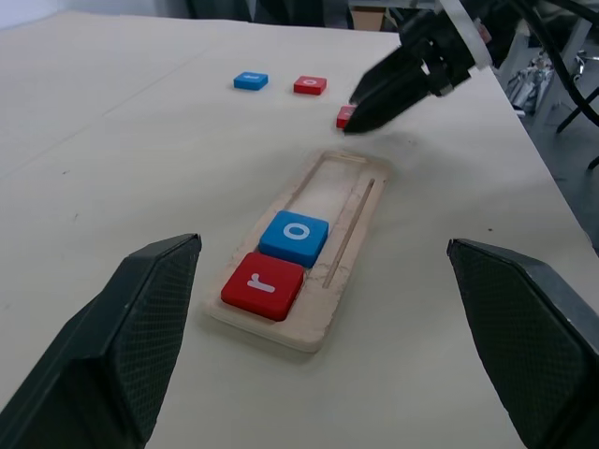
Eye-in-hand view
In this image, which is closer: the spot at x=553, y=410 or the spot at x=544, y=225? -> The spot at x=553, y=410
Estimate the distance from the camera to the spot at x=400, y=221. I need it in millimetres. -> Roughly 256 millimetres
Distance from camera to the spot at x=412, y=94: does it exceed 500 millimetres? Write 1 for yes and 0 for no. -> 0
